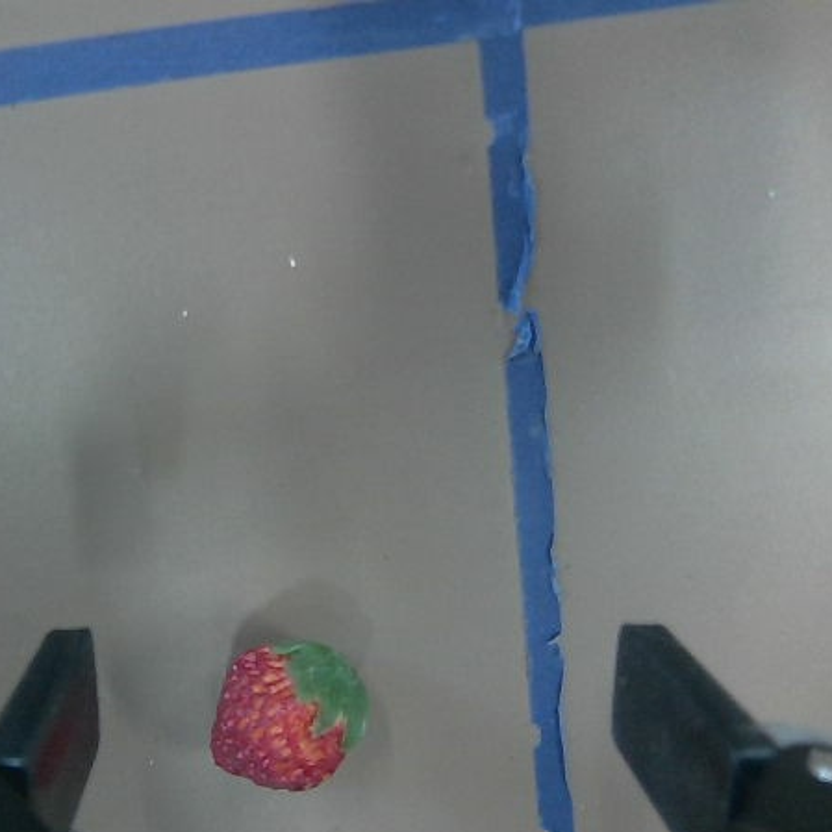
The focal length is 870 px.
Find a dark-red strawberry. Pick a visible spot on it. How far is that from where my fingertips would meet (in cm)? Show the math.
Where the fingertips would meet: pixel (353, 652), depth ≈ 15.9 cm
Dark-red strawberry: pixel (289, 718), depth ≈ 18.4 cm
Forward = object depth − fingertip depth = 18.4 − 15.9 = 2.5 cm
Right of the fingertips ≈ -1.2 cm
Down from the fingertips ≈ 2.0 cm
Distance = √(forward² + right² + down²) = √(2.5² + (-1.2)² + 2.0²) = 3.4 cm
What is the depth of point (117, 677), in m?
0.202
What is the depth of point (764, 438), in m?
0.214
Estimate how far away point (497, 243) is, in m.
0.191
